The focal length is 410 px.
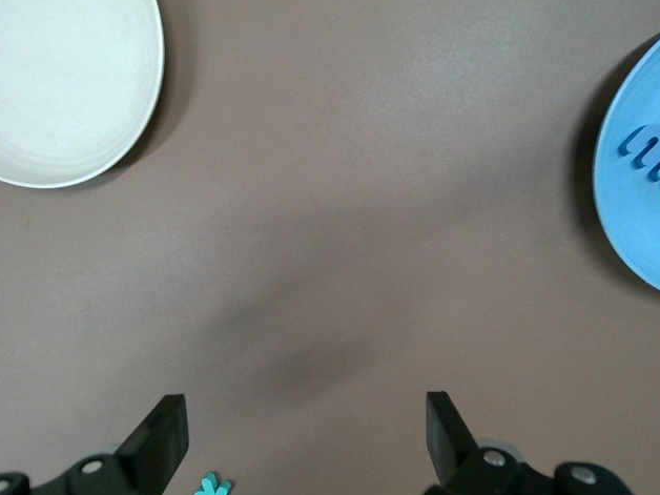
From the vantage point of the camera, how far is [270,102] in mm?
292

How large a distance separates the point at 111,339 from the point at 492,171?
333 millimetres

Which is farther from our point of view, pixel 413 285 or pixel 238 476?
pixel 238 476

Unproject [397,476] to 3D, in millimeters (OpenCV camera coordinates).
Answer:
(58, 197, 345)

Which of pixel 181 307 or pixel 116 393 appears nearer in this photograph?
pixel 181 307

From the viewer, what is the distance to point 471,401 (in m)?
0.325

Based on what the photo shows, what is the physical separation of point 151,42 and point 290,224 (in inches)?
6.20

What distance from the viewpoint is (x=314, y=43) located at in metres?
0.281

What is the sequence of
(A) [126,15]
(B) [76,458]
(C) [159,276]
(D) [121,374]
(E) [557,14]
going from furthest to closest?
(B) [76,458]
(D) [121,374]
(C) [159,276]
(A) [126,15]
(E) [557,14]

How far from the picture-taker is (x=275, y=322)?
0.326 metres

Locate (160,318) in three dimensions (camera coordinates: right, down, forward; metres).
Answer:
(-0.140, 0.059, 0.336)

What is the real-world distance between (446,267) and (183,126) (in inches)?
8.73

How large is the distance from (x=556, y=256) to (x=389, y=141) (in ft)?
0.488

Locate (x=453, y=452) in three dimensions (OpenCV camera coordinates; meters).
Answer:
(0.035, 0.058, 0.113)

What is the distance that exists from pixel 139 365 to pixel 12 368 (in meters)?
0.120

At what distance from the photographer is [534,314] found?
305 mm

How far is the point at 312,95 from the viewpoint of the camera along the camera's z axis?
0.288 metres

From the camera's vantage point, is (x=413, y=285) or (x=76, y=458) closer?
(x=413, y=285)

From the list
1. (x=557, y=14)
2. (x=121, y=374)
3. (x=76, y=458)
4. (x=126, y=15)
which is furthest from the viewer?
(x=76, y=458)

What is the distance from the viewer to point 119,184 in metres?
0.315

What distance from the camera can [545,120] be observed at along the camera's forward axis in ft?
0.907

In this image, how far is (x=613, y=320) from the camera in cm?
30.0

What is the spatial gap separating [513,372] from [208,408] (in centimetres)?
25.4
